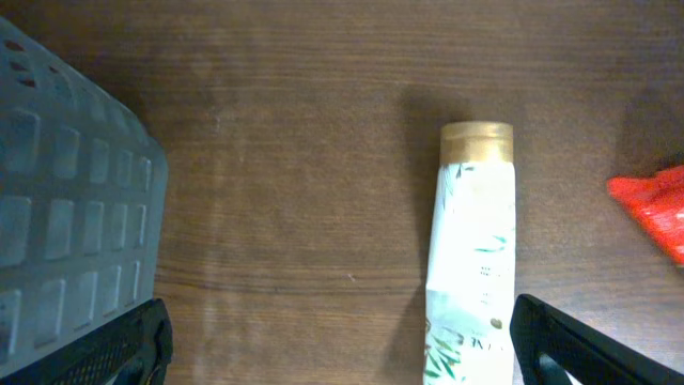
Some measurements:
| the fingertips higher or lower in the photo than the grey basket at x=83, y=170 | lower |
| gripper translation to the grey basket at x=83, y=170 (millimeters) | left by 127 / up by 8 / forward by 86 |
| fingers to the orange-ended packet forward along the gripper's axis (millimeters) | 157 |
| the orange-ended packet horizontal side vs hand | right |
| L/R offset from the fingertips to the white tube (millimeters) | right by 89 |
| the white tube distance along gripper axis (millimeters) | 121 |
